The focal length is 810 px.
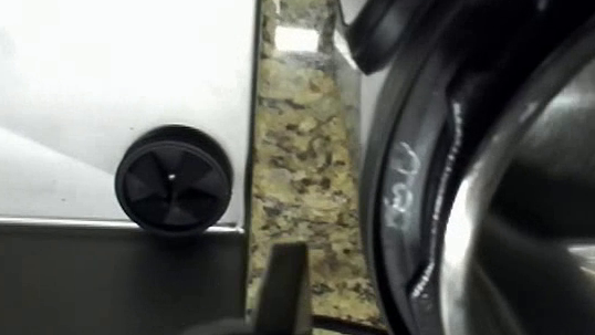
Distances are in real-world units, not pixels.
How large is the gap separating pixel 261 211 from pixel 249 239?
0.84 inches

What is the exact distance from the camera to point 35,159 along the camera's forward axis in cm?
62.0

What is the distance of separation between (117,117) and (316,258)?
21.1cm

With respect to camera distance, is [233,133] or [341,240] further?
[233,133]

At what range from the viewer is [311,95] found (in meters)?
0.425

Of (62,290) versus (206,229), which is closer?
(62,290)

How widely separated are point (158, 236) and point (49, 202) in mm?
84

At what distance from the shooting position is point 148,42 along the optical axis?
22.71 inches

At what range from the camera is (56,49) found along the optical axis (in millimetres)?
582

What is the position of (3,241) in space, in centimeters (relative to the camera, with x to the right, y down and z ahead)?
(-21.5, 5.5, 62.5)

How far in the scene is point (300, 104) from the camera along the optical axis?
0.429 meters

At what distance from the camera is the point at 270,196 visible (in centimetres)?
45.5

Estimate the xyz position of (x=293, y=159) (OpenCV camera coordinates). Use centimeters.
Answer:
(-0.1, -0.4, 44.4)

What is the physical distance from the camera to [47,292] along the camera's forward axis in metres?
0.574

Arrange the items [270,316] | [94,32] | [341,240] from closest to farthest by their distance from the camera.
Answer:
[270,316] → [341,240] → [94,32]

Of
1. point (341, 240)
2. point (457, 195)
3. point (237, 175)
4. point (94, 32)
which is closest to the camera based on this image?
point (457, 195)

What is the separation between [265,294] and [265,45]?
29.1cm

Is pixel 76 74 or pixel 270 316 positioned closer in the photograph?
pixel 270 316

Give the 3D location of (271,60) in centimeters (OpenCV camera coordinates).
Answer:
(-1.2, -5.4, 41.7)

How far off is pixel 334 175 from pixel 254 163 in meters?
0.044

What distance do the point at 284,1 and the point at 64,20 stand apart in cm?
22.7

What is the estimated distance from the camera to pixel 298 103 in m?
0.428

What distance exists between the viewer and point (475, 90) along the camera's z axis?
21.3 centimetres
